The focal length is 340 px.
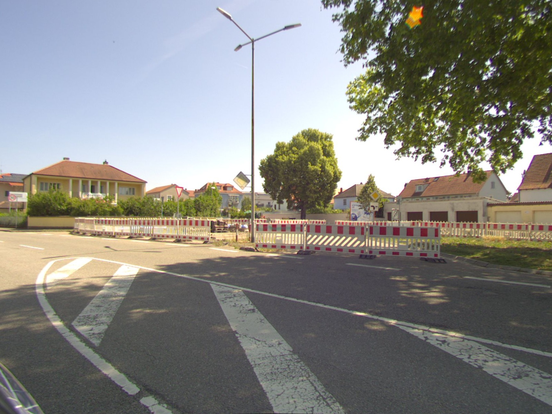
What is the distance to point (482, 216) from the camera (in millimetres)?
32747

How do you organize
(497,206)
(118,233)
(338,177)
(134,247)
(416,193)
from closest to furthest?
1. (134,247)
2. (118,233)
3. (497,206)
4. (338,177)
5. (416,193)

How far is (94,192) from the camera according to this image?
52.9 m

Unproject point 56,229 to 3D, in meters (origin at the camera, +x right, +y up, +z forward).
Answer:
(-19.48, -1.94, 30.61)

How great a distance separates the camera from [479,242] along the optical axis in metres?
17.4

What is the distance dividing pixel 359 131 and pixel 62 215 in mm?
28657

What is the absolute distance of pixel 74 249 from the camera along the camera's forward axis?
13900 mm

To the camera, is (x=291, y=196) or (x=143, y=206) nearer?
(x=143, y=206)

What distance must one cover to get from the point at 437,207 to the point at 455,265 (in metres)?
30.3

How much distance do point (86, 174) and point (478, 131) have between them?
52.4 meters

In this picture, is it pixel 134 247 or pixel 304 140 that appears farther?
pixel 304 140

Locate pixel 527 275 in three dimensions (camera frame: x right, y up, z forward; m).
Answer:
(5.80, -1.53, 7.92)

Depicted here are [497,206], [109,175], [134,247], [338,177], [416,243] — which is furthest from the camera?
[109,175]

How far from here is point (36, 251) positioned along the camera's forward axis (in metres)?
13.3

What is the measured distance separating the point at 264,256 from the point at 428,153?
383 inches

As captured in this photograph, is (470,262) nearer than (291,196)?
Yes

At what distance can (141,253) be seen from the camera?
1202 cm

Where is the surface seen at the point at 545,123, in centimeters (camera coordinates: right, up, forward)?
(1081, 326, 1377)

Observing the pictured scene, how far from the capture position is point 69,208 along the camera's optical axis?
1227 inches

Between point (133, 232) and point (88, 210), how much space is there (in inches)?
576

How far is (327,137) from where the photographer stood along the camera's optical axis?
46.8 metres

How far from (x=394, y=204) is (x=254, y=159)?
31.7 m

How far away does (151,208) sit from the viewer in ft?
106
